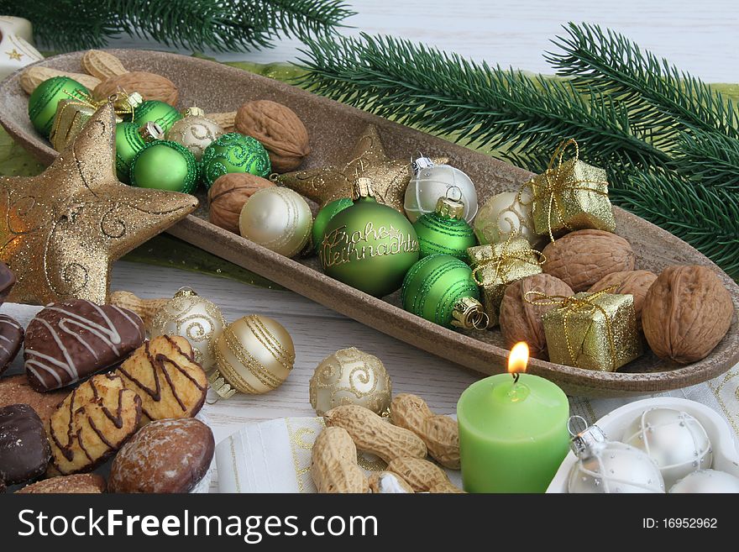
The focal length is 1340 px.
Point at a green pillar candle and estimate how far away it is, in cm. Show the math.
Position in the image: (511, 433)
Edge pixels: (490, 491), (532, 375)
Size in the image = sqrt((532 - 490)**2 + (491 - 375)**2) = 123 px
Actual size ~ 5.1 cm
Depth = focal length * actual size / size in the image = 1340 * 5.1 / 123 = 55.6 cm
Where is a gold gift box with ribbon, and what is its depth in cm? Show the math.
Position in the image: (590, 329)
Edge pixels: (525, 298), (641, 343)
Size in the image = sqrt((641 - 525)**2 + (343 - 298)**2) = 124 px
Actual size ~ 5.7 cm
Depth = focal length * actual size / size in the image = 1340 * 5.7 / 124 = 61.6 cm
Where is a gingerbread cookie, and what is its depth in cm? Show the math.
Position in the image: (77, 341)
Edge pixels: (23, 360), (140, 319)
Size in the image = sqrt((140 - 23)**2 + (360 - 319)**2) = 124 px
Actual size ~ 5.5 cm
Depth = focal length * actual size / size in the image = 1340 * 5.5 / 124 = 59.4 cm
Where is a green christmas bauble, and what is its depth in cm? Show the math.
Position in the image: (369, 245)
Edge pixels: (359, 179), (387, 294)
Size in the image = sqrt((387 - 359)**2 + (294 - 179)**2) = 118 px
Actual size ~ 6.0 cm
Depth = focal length * actual size / size in the image = 1340 * 6.0 / 118 = 68.1 cm
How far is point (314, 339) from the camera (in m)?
0.70
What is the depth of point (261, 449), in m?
0.60
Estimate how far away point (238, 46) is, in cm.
99.3
